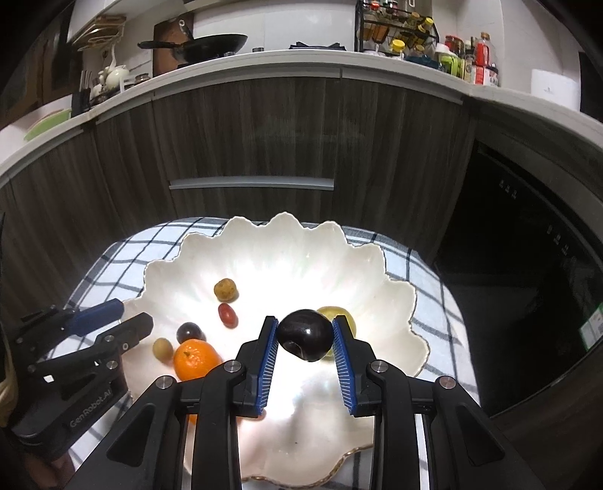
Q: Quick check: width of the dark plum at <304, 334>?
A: 28 mm
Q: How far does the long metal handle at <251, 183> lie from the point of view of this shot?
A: 695 mm
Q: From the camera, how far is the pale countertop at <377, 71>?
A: 433 mm
